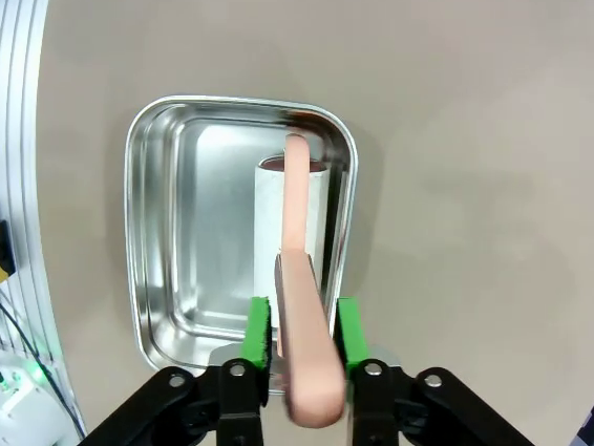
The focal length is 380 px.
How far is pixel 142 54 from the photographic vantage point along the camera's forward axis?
0.235 m

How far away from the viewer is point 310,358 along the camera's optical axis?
4.37 inches

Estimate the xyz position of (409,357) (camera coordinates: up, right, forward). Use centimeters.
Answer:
(-11.2, 9.3, 29.4)

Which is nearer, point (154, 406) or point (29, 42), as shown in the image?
point (154, 406)

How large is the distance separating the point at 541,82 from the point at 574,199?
0.100m

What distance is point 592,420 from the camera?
101.2 cm

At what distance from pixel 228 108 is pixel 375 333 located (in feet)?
0.651

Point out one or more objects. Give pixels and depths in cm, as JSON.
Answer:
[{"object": "steel pan", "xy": [169, 230], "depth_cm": 26.2}]

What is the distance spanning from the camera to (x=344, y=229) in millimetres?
207

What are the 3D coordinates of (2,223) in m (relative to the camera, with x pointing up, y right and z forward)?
(0.002, -0.413, 0.421)

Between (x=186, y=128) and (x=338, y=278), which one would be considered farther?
(x=186, y=128)

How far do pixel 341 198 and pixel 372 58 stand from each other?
0.102m

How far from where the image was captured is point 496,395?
0.306 meters

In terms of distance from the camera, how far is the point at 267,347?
0.120 m

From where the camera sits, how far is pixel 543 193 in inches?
9.92

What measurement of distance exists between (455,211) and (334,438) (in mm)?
237

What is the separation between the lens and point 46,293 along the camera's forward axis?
0.458 meters

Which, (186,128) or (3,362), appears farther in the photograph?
(3,362)
